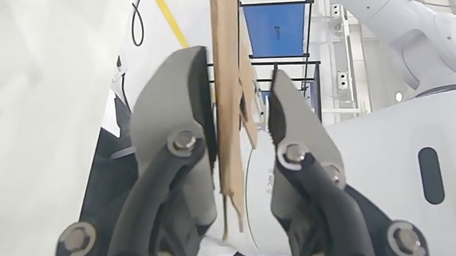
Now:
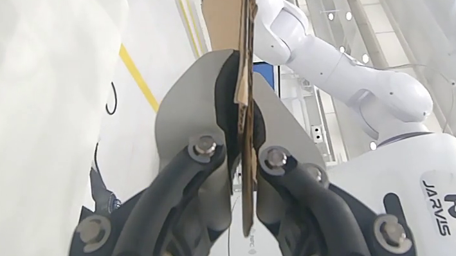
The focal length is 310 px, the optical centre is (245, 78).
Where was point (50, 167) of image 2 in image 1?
[63, 92]
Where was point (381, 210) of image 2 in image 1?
[414, 165]
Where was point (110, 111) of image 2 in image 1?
[137, 42]
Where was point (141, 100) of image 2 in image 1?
[169, 34]
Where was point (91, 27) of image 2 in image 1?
out of view
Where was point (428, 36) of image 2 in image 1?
out of view
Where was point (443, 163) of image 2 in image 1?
out of view
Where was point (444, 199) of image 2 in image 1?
out of view
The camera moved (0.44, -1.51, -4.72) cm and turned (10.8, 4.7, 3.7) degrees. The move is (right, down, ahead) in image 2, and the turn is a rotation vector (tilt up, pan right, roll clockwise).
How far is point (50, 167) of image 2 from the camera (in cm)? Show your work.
In image 1: (63, 92)
Lens distortion: too large to triangulate
Depth ≈ 38.0 cm
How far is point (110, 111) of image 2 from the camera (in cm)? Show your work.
In image 1: (137, 42)
Lens distortion: small
Corrected for the turn = (137, 42) rotated by (-10.8, -4.7, -3.7) degrees = (108, 109)
Parallax in x = 108 − 110 = -2 px, too small to triangulate
Depth ≈ 176.4 cm
